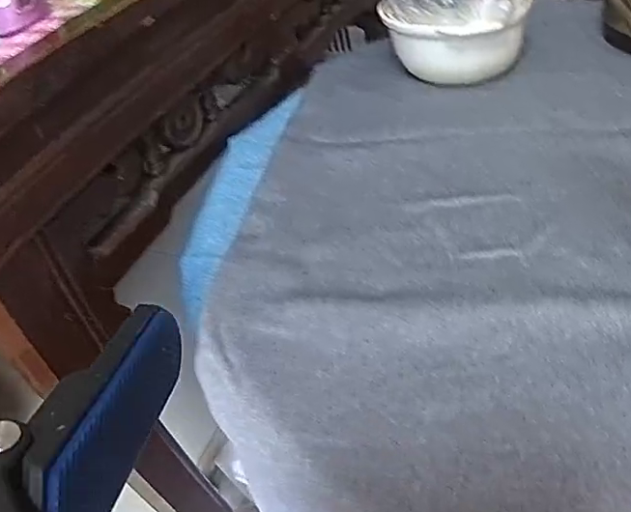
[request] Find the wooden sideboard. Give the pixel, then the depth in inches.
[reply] 56,100, 17 inches
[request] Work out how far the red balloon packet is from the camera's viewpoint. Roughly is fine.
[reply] I don't see a red balloon packet.
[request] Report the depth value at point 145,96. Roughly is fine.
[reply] Roughly 20 inches from the viewpoint.
